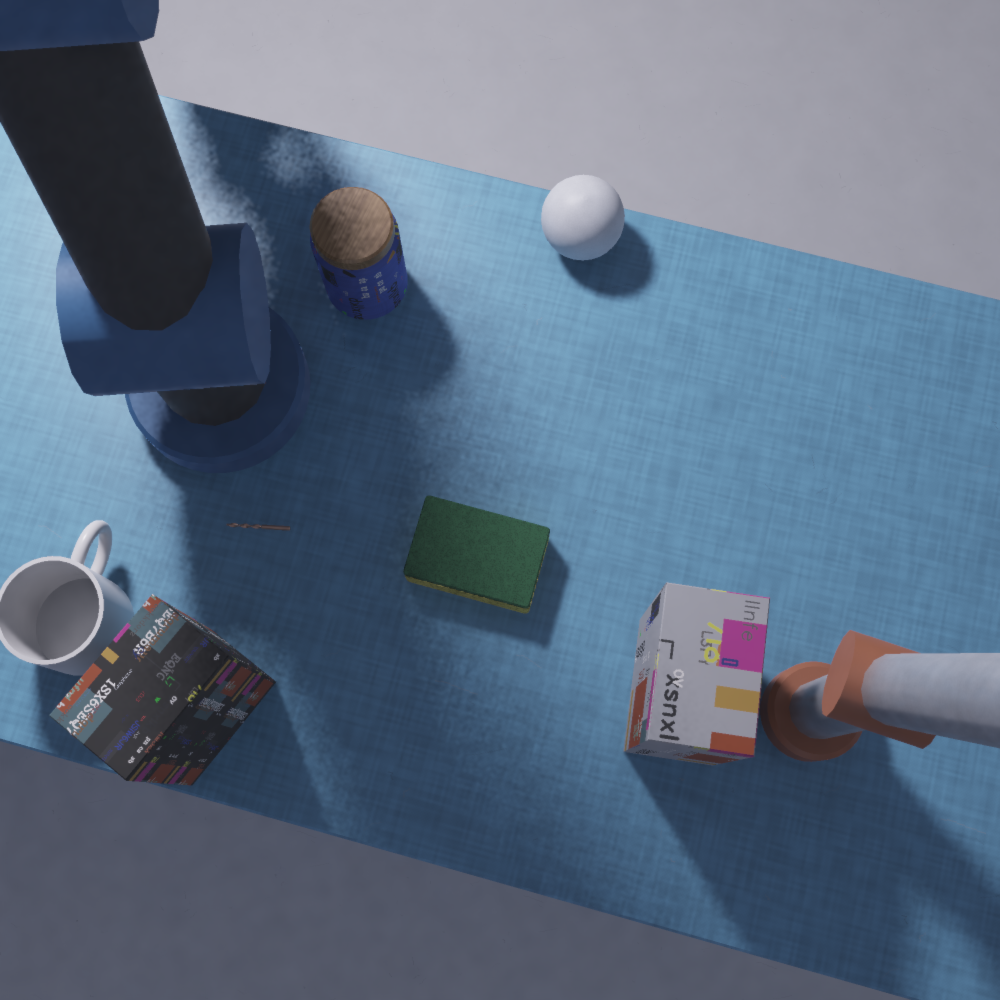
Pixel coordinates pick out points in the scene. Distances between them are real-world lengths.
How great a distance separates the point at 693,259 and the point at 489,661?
1.213 ft

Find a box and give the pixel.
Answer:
[698, 676]

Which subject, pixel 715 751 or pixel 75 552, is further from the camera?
pixel 75 552

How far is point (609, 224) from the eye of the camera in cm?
96.1

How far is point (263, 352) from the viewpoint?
0.846 m

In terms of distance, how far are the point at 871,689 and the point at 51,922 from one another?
1205 mm

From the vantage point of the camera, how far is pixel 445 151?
1.773 m

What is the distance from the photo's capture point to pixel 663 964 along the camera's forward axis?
1.505 metres

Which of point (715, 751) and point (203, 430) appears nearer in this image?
point (715, 751)

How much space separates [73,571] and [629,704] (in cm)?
42.7

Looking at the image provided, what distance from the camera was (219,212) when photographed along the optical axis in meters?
1.025

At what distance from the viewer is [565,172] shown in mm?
1764

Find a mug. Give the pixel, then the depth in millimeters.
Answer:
[64,607], 941 millimeters

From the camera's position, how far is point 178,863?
5.041 ft

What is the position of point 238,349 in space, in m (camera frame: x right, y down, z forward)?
(-0.168, -0.097, 0.791)

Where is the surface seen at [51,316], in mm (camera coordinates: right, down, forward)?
(-365, -149, 1004)

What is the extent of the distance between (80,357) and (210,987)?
992 millimetres

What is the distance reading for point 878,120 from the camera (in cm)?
178.2

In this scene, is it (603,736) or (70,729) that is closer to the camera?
(70,729)
